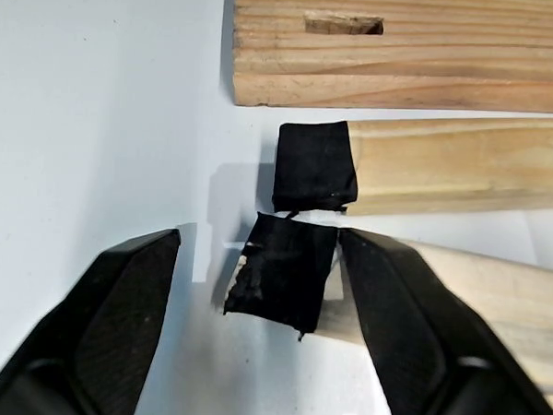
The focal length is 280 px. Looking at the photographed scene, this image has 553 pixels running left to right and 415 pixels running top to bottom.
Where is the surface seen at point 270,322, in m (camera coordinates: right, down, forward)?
(-0.002, 0.041, 0.099)

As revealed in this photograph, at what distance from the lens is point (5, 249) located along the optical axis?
104 millimetres

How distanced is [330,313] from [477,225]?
0.075 meters

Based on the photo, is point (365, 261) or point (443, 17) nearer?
point (365, 261)

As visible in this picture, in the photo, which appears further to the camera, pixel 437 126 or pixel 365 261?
pixel 437 126

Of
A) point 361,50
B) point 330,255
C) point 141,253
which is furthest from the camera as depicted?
point 361,50

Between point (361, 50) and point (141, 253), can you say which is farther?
point (361, 50)

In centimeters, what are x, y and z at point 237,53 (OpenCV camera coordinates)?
(-1.7, -6.6, 12.3)

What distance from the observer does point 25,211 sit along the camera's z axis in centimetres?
10.9

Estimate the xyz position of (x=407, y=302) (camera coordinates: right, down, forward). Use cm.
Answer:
(2.8, 2.0, 6.1)

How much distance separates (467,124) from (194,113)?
118mm

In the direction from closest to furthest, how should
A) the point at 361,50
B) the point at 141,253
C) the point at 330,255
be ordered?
the point at 141,253 → the point at 330,255 → the point at 361,50

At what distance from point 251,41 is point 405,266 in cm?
11.2

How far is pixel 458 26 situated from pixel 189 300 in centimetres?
17.5

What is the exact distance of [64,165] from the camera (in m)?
0.118

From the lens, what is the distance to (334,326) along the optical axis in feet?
0.307

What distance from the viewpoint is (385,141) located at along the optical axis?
111mm

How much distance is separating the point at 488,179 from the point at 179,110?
0.432 feet

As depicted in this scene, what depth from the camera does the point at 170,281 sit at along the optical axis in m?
0.087

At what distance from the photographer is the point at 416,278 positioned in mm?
64

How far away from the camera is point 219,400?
90 mm

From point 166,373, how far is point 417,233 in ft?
0.356

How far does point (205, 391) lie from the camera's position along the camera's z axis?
0.090 meters
